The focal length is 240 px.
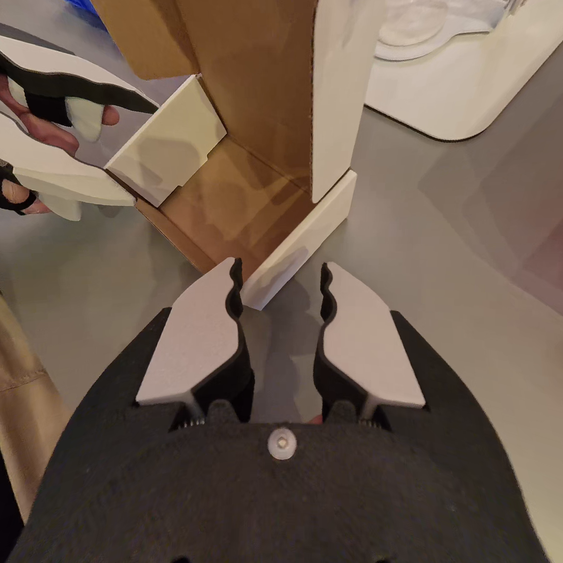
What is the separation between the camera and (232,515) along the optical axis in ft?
0.132

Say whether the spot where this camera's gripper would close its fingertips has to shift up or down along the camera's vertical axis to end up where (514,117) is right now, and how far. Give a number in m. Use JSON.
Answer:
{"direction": "up", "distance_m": 0.115}

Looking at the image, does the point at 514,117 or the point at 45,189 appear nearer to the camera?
the point at 45,189

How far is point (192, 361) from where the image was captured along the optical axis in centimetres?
7.0

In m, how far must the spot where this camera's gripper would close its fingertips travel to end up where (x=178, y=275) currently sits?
0.114

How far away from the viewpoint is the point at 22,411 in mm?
217

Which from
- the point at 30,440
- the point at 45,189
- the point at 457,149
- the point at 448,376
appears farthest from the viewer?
the point at 30,440

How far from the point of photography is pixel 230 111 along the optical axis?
0.183m

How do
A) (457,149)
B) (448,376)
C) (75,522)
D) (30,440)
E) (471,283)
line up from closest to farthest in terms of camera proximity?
(75,522) → (448,376) → (471,283) → (457,149) → (30,440)

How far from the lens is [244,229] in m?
0.205

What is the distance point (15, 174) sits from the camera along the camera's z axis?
128 mm

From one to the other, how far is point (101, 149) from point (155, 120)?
0.457 ft

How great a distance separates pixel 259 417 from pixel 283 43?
21.6 centimetres

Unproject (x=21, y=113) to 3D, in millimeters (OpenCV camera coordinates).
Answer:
(-195, -126, 177)

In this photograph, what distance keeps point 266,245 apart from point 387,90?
0.171m

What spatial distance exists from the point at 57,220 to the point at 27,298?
3.41 inches

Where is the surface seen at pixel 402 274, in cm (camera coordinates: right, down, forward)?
(8.9, -0.5, 17.3)

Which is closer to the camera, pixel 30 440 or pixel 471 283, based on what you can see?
pixel 471 283

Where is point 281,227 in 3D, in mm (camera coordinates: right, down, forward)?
(0, -45, 198)

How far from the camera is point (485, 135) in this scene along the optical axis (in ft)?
0.599

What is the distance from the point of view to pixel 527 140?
17.5 centimetres

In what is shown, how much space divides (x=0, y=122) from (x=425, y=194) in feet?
0.893

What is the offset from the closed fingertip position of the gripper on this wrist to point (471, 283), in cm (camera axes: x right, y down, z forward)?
(13.0, 1.1, 1.9)

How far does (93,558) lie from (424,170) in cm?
24.4

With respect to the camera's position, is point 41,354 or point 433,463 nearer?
point 433,463

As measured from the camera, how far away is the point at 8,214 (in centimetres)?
27.3

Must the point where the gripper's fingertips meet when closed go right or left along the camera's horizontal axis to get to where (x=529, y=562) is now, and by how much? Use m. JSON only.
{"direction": "right", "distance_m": 0.041}
